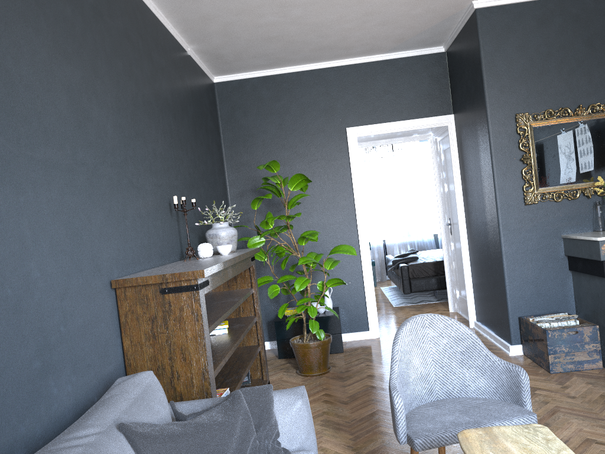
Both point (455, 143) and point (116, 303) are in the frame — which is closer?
point (116, 303)

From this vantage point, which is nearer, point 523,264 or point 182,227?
point 182,227

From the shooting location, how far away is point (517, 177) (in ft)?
14.5

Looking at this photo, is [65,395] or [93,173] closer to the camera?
[65,395]

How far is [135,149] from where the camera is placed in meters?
3.07

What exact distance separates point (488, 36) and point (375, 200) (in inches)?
228

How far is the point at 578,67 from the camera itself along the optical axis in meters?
4.38

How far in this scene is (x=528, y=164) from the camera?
4.38 metres

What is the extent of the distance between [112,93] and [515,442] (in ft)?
8.21

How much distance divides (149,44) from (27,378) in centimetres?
253

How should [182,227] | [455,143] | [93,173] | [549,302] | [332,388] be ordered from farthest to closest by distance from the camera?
[455,143] → [549,302] → [332,388] → [182,227] → [93,173]

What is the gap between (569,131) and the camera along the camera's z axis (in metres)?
4.38

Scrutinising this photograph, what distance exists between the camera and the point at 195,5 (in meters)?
3.82

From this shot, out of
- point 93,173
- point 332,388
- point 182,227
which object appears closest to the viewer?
point 93,173

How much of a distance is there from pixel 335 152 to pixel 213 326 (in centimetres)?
323

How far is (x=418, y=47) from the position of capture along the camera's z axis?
17.9 ft

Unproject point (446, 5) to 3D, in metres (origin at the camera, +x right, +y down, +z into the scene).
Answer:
(1.21, -1.93, 4.40)

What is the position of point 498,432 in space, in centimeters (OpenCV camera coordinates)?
(67, 67, 179)

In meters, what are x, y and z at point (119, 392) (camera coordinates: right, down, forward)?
(-0.70, 0.60, 2.00)

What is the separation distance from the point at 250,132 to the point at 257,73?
63 cm

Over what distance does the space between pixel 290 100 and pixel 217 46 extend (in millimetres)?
1137

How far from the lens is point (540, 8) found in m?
4.38

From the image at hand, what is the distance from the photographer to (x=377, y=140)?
21.4ft
